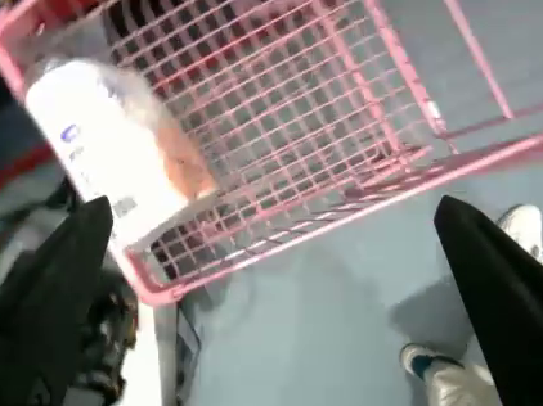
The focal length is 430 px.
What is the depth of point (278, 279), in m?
1.112
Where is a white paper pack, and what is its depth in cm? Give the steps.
Location: (107, 144)
Edges: (70, 61), (170, 223)
Apparent size = sqrt((170 - 70)**2 + (223 - 61)**2) = 190 px
True size ~ 16.7 cm
Depth = focal length * true size / apparent size = 430 * 16.7 / 190 = 37.8 cm
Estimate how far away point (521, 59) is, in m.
1.120
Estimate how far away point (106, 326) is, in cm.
91.7
